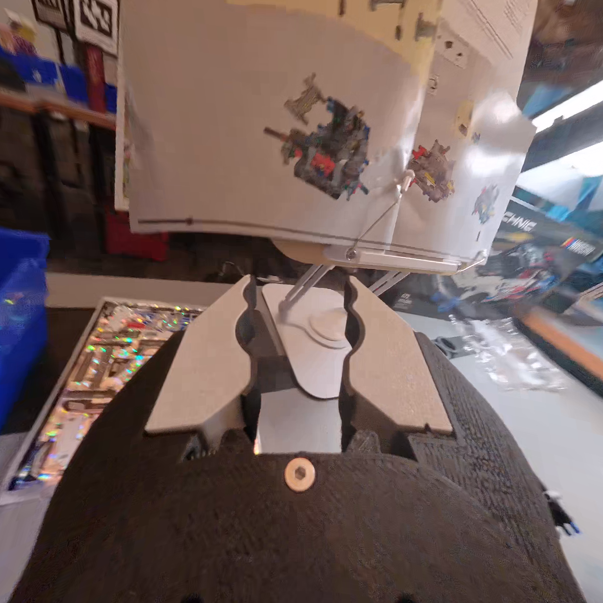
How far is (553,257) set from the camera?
1.698ft

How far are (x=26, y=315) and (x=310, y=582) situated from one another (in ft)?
0.803

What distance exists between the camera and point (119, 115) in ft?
0.648

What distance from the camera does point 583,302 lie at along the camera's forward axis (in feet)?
3.319

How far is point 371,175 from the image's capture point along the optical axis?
0.200 meters

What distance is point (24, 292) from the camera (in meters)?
0.170

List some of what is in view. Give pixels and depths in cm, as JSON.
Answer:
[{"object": "booklet", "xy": [261, 130], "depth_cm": 15.8}]

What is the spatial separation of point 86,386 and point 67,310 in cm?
10.3

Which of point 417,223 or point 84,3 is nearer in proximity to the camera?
point 417,223

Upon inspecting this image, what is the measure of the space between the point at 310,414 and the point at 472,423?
0.745ft

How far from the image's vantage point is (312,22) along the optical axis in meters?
0.152

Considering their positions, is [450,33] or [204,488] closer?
[204,488]

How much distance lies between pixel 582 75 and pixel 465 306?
5.902 m

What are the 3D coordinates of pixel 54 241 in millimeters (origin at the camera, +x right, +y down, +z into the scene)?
(-1383, -338, 1415)

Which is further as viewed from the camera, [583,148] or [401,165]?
[583,148]

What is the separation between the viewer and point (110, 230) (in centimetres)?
140.9

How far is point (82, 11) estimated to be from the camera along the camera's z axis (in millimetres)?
1444

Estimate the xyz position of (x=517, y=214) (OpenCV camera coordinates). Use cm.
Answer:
(37.5, -15.2, 44.0)
